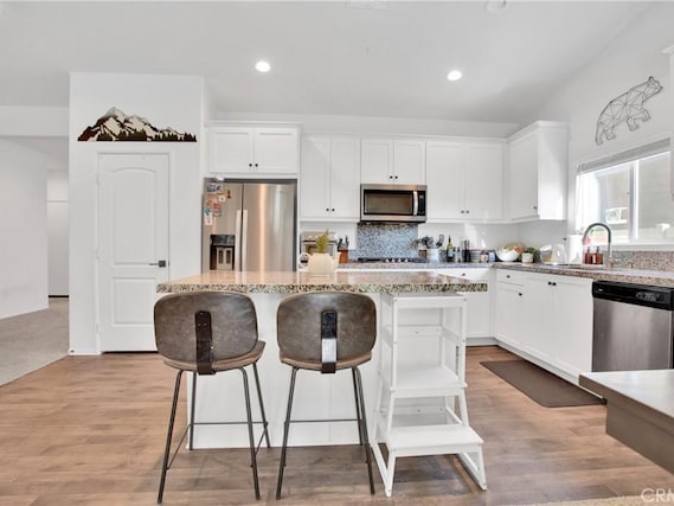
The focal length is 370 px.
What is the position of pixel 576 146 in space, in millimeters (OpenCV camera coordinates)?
(2511, -1118, 3802)

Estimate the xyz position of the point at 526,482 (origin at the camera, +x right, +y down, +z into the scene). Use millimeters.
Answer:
(902, 1092, 1728)

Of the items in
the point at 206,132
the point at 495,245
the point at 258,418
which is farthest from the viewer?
the point at 495,245

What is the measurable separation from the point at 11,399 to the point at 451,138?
4762mm

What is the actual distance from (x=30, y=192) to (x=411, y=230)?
592 cm

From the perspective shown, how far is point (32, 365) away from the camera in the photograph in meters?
3.41

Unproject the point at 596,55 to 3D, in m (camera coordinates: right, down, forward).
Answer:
(2.55, -1.94, 3.55)

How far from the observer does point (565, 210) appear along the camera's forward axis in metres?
3.92

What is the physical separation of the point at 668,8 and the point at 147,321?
5.40 meters

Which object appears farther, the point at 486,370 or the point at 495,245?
the point at 495,245

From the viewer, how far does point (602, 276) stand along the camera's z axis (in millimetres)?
2559

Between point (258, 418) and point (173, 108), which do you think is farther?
point (173, 108)

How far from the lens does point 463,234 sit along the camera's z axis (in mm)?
4710

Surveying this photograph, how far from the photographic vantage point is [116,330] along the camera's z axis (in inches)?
151

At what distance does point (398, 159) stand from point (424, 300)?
2980mm

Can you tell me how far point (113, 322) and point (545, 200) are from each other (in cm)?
473

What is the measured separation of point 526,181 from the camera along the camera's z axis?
13.4 feet

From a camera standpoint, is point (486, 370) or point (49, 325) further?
point (49, 325)

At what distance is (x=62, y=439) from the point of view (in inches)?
84.5

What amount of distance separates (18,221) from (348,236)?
16.9 feet

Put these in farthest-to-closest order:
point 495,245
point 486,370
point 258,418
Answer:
point 495,245, point 486,370, point 258,418

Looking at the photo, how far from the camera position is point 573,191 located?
3829mm

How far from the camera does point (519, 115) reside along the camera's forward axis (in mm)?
4613
